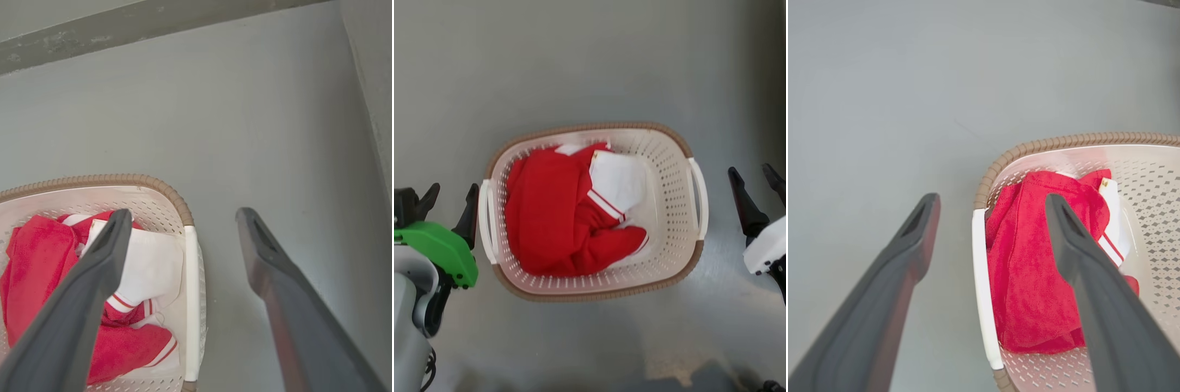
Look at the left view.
Query: For my depth test, please say which of pixel column 95, row 226 and pixel column 278, row 211 is the farther object.
Result: pixel column 278, row 211
Query: Can you measure the low grey ledge at pixel column 70, row 38 to the basket at pixel column 70, row 181? In cm, please. Round it. Digits only.
Result: 42
Query: Depth to the basket at pixel column 70, row 181, please. In cm, please. Round it. Digits only.
Result: 26
Query: What distance separates pixel column 157, row 103 from pixel column 95, row 226? In cm, please. Round it. Digits only.
Result: 26
Query: Range to the low grey ledge at pixel column 70, row 38? In cm, please. Round it. Digits only.
Result: 52
Query: How far is pixel column 13, row 150 beyond pixel column 228, row 299 as seen from the camera? In cm, please. Round it. Digits only.
Result: 18
Query: Camera distance of pixel column 264, row 187? In cm, please. Round it. Digits only.
Result: 35
Query: What is the direct line distance between pixel column 278, row 211 and pixel column 77, row 285? In cm, please. Round it. Digits only.
Result: 30
